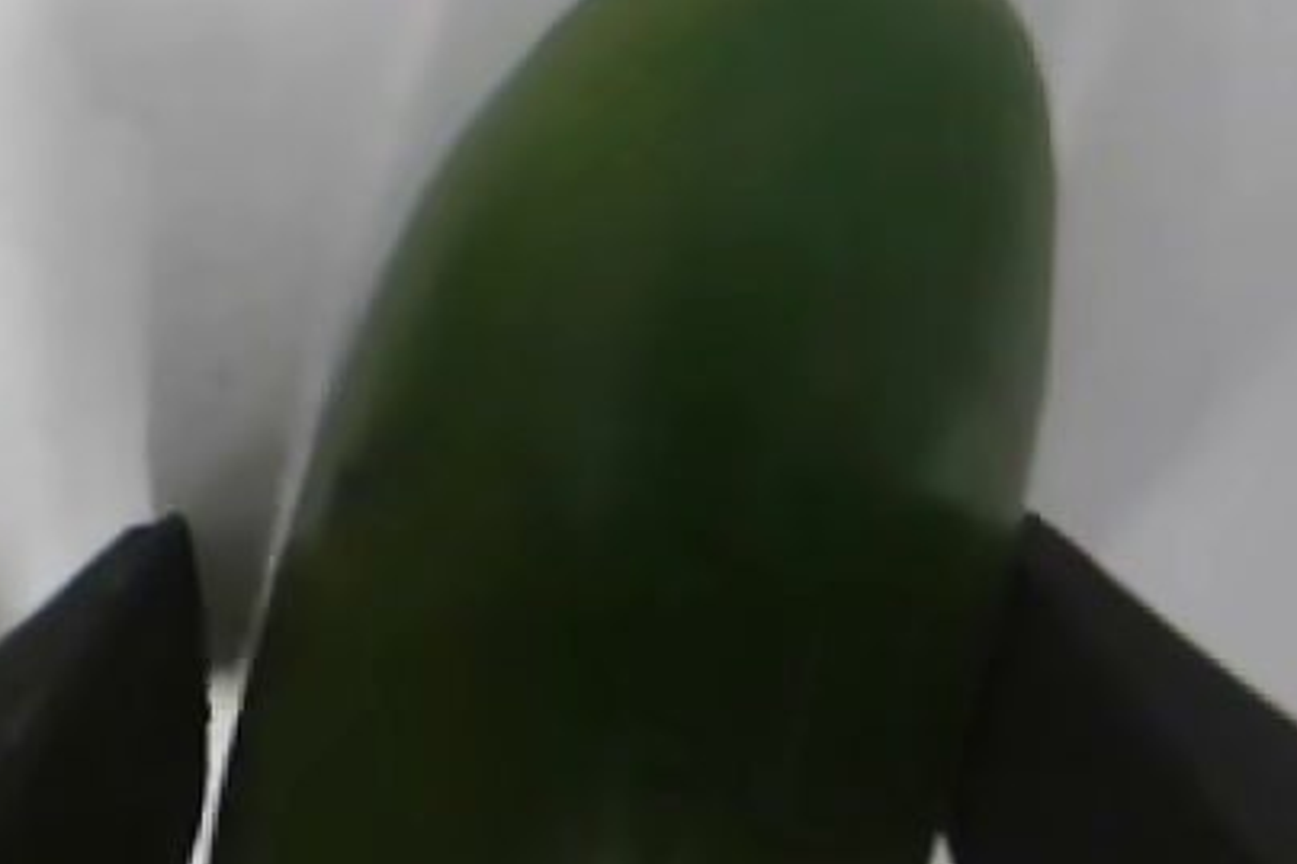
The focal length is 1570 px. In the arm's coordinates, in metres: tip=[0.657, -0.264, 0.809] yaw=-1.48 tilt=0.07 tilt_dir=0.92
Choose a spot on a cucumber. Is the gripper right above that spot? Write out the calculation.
Cucumber: pixel (659, 547)
Going straight down, the gripper lands at: (569, 622)
Error right in the image: about 0.007 m
Error up in the image: about 0.018 m
Image right, in the arm's axes = (cos(yaw), sin(yaw)) = (cos(-1.48), sin(-1.48)) = (0.091, -0.996)
Image up, in the arm's axes = (-sin(yaw), cos(yaw)) = (0.996, 0.091)
Move = error right * image right + error up * image up = 0.007 * (0.091, -0.996) + 0.018 * (0.996, 0.091) = (0.019, -0.005) m
Goal = tip + move = (0.657, -0.264) + (0.019, -0.005) = (0.676, -0.269) m
Distance to move = sqrt(0.019^2 + (-0.005)^2) = 0.01965 m
Lined up (within 0.02 m)? 0.01965 < 0.02, so yes
